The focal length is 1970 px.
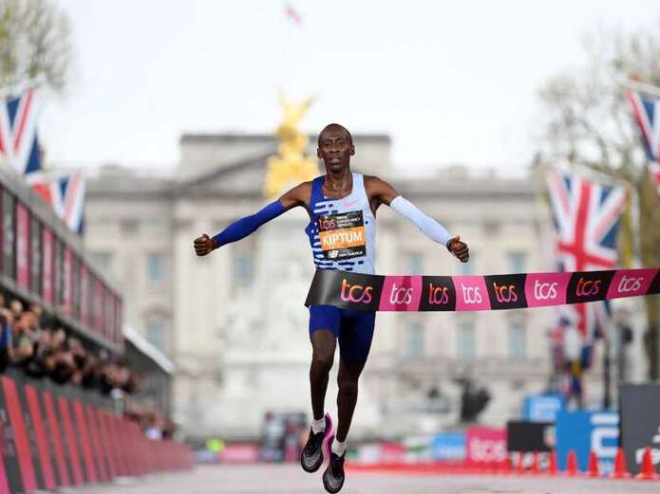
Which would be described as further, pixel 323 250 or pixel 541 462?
pixel 541 462

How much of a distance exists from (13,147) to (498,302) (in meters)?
26.6

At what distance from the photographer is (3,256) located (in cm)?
2905

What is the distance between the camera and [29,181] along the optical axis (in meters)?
39.1

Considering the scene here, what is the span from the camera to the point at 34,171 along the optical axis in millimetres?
40030

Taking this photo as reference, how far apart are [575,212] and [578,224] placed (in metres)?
0.28

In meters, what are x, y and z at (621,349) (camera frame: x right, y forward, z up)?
(6.95, 46.97, -2.44)

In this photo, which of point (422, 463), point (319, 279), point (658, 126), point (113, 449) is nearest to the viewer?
point (319, 279)

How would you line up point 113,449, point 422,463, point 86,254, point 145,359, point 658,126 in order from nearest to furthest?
point 113,449
point 658,126
point 86,254
point 422,463
point 145,359

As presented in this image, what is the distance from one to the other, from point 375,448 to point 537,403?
23439 millimetres

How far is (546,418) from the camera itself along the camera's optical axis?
48856mm

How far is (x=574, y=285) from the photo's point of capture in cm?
1380

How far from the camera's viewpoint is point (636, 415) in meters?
24.8

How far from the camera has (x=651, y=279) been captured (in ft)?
45.9

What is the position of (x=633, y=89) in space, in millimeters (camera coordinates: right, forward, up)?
(6269, 40659, 3252)

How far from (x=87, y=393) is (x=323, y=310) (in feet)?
63.5

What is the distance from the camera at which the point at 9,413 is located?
736 inches

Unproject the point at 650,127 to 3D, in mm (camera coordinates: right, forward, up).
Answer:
(5923, 36475, 2215)

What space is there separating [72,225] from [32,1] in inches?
323

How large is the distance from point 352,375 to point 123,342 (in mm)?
48415

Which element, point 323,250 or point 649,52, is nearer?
point 323,250

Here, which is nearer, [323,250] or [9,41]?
[323,250]

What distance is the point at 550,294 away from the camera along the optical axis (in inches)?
539
